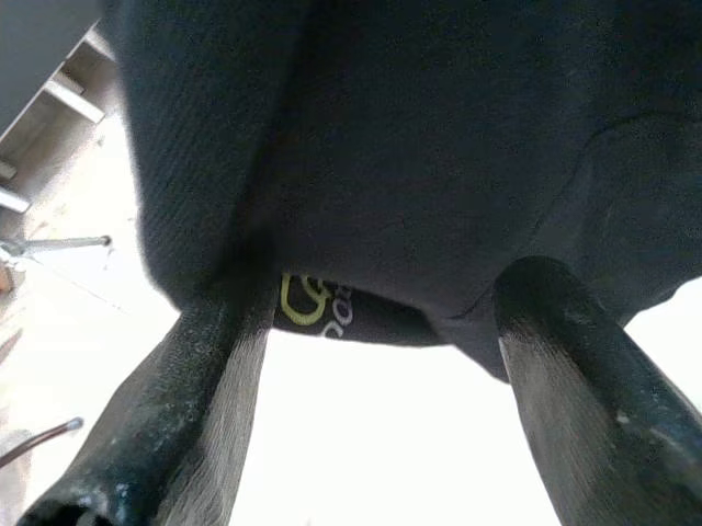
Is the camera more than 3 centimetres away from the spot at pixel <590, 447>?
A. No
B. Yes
B
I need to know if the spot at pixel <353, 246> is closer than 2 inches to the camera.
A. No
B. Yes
A
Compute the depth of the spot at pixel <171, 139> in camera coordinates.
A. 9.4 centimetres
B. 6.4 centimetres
B
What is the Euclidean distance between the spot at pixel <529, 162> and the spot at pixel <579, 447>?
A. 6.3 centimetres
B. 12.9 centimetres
A
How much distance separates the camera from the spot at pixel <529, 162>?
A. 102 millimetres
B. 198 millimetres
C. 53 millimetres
A
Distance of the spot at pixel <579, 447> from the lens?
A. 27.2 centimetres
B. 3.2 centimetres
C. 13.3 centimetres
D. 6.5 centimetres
D
